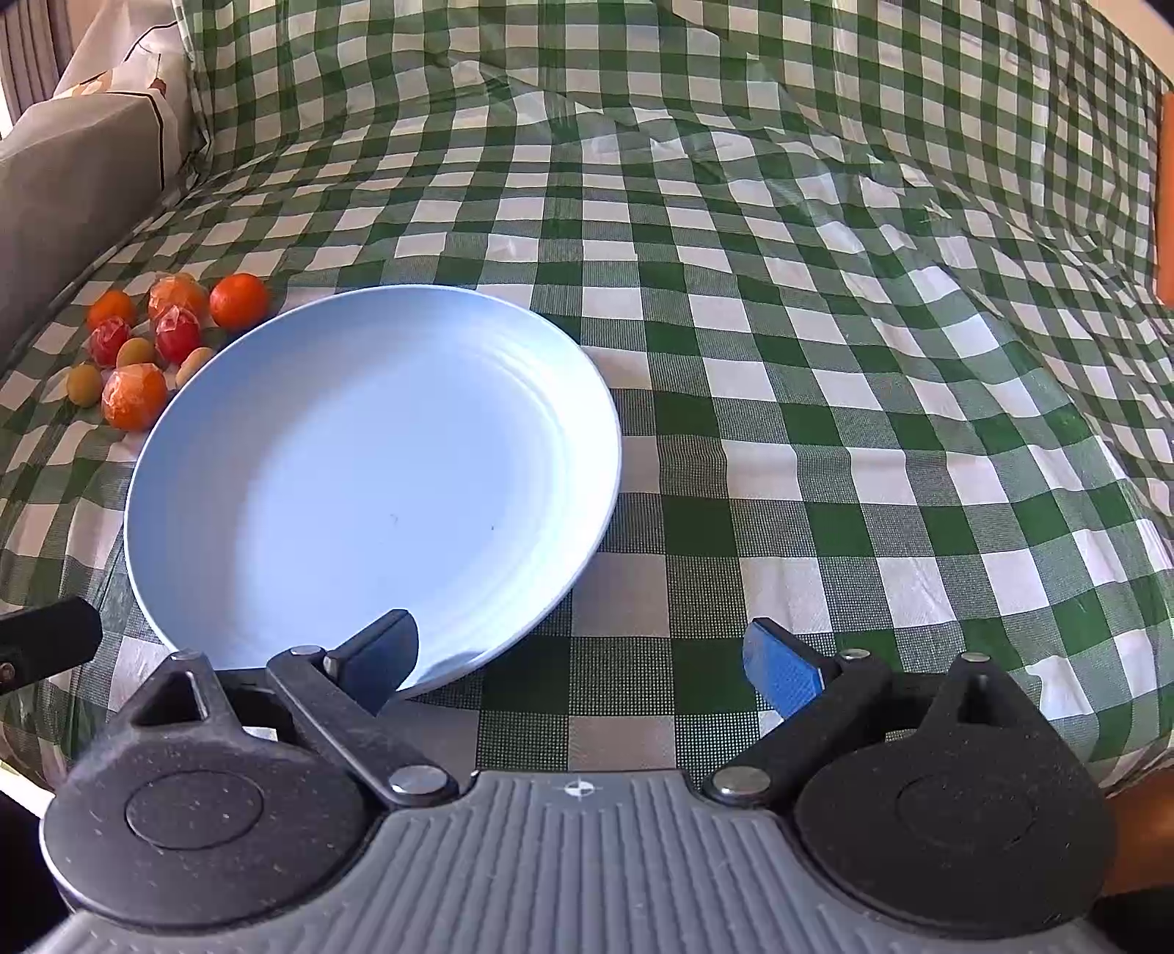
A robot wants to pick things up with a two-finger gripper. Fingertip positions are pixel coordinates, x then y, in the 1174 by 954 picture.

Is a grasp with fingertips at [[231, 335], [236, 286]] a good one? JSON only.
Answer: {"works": true}

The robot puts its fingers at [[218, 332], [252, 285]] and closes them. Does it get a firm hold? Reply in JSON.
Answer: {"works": true}

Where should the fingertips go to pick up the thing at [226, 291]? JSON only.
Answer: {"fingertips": [[208, 343], [274, 277]]}

